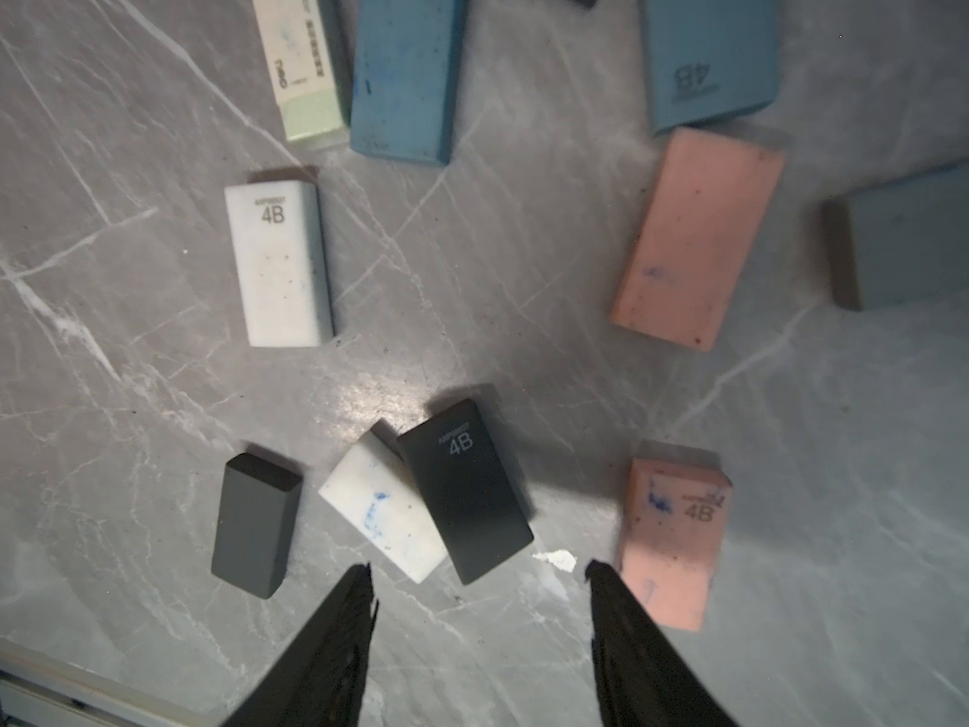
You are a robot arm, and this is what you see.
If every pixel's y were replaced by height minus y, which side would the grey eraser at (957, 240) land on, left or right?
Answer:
right
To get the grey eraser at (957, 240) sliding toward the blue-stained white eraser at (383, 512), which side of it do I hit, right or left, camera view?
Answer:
right
